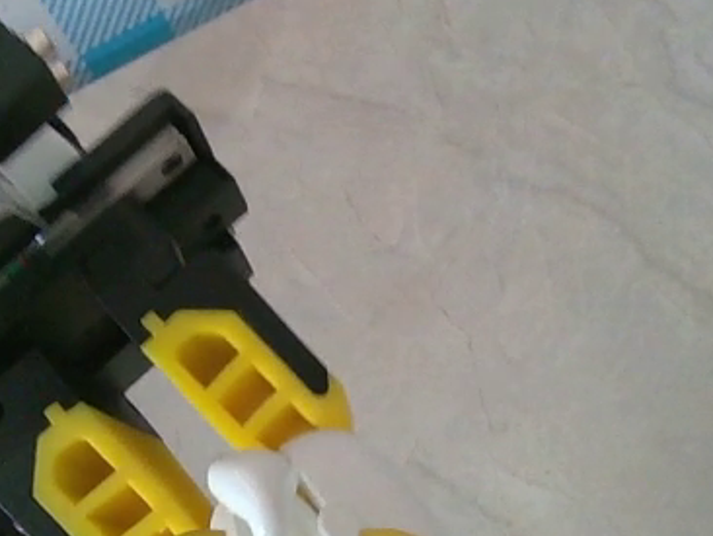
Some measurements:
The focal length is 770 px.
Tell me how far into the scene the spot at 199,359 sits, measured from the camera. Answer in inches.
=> 6.1 inches or so.
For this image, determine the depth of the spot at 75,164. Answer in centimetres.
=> 16.2 centimetres.
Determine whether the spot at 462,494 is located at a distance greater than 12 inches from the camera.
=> Yes
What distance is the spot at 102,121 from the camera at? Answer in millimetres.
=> 626 millimetres.
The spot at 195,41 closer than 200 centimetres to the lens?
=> Yes
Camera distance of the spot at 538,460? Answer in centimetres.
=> I'd say 43.7 centimetres.
